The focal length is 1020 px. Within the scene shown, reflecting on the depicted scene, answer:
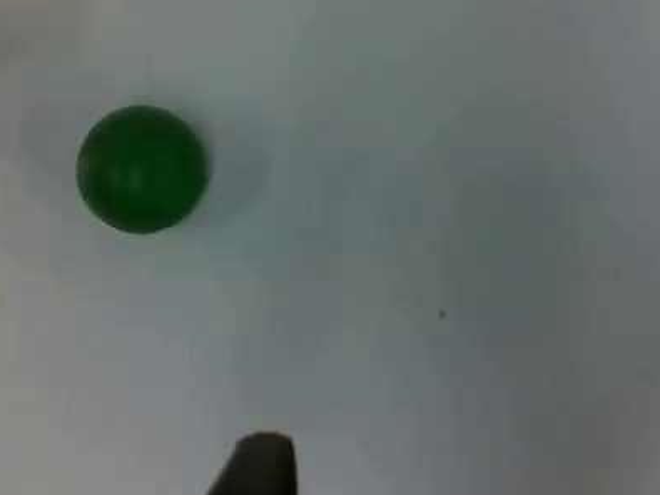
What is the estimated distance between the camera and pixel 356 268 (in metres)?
0.367

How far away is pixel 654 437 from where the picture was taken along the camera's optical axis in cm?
35.2

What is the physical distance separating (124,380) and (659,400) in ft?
0.612

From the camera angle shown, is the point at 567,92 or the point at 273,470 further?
the point at 567,92

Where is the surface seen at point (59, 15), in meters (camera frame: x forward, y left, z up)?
(0.392, 0.104, 0.089)

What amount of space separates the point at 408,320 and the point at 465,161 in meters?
0.063

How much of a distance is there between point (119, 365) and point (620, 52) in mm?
218

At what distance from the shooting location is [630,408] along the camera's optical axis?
0.354 m

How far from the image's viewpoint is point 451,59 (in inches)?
15.09

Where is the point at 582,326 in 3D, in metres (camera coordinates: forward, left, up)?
(0.361, -0.089, -0.028)

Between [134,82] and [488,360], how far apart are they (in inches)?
6.58

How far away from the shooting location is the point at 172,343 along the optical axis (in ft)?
1.193

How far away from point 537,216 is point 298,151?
0.091 meters

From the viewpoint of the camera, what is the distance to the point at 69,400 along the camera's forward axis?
361 mm

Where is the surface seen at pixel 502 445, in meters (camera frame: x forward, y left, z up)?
(0.353, -0.059, -0.068)

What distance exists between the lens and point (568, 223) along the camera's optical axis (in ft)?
1.209

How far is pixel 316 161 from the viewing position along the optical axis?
1.235 feet

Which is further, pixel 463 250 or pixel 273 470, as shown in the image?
pixel 463 250

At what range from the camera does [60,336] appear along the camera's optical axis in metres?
0.365

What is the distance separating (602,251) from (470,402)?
0.238 ft
